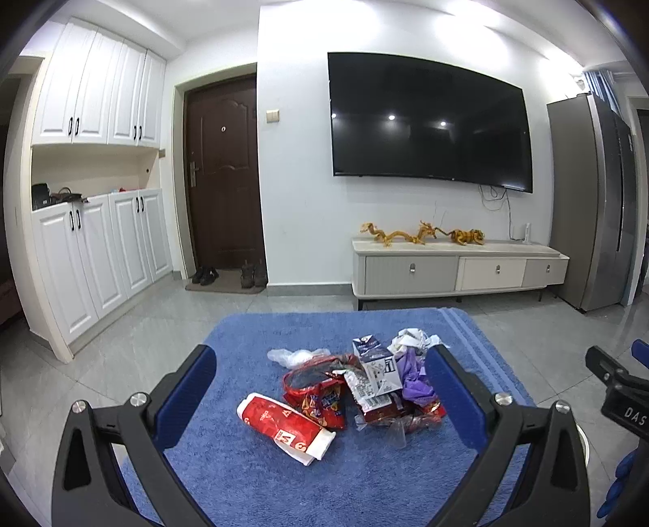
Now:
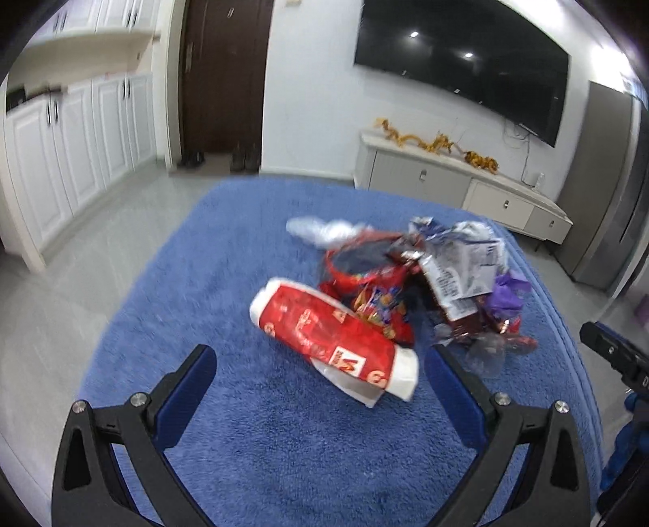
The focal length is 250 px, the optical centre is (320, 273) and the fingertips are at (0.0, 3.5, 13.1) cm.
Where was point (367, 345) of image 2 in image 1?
[298, 429]
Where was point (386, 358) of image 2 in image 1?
[309, 436]
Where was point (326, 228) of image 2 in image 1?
[292, 355]
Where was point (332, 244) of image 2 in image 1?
[295, 366]
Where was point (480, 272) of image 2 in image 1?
[385, 377]
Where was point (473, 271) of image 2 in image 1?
[379, 377]
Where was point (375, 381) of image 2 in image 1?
[299, 447]
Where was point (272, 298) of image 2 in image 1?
[248, 404]
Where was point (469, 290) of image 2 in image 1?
[380, 390]
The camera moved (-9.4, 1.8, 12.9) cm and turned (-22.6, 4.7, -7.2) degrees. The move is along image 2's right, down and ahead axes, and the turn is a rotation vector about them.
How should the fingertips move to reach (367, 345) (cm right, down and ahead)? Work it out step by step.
In image 1: (298, 429)
Lens distortion: too large to triangulate
Depth ≈ 16.1 cm
Right of the camera ≈ 3.1 cm
Down from the camera ≈ 4.8 cm
Offset = (right, down, depth) - fingertips = (3.1, 4.8, 16.1) - (0.0, 3.5, 13.1) = (3.1, 1.3, 3.0) cm
Is that point where the fingertips would close? no
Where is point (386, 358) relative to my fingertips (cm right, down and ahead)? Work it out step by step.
In image 1: (309, 436)
Lens distortion: too large to triangulate
Depth ≈ 15.5 cm
Right of the camera ≈ 4.4 cm
Down from the camera ≈ 5.6 cm
Offset = (right, down, depth) - fingertips = (4.4, 5.6, 15.5) - (0.0, 3.5, 13.1) = (4.4, 2.1, 2.4) cm
Is that point where the fingertips would close? no
